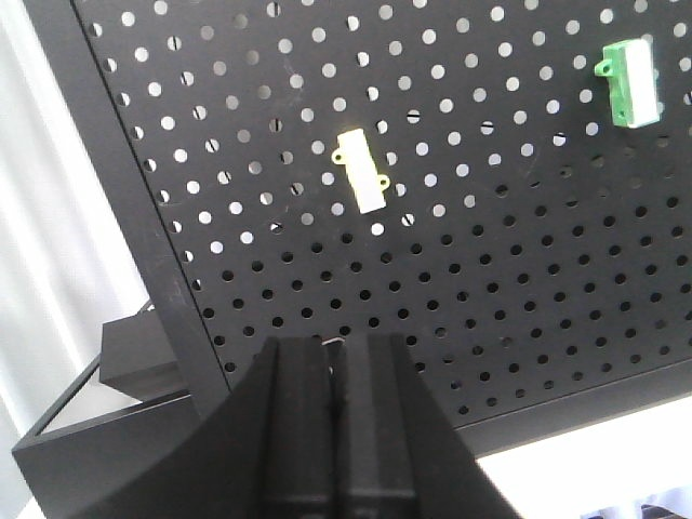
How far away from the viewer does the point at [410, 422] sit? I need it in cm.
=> The point at [410, 422] has a depth from the camera of 8.2 cm.
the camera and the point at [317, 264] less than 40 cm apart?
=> yes
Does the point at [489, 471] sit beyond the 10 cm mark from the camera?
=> yes
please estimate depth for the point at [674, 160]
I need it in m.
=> From the lens, the point at [674, 160] is about 0.258 m away.
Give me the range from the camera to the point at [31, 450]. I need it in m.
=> The point at [31, 450] sits 0.318 m from the camera.
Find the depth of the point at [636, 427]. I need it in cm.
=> The point at [636, 427] sits 28.7 cm from the camera.
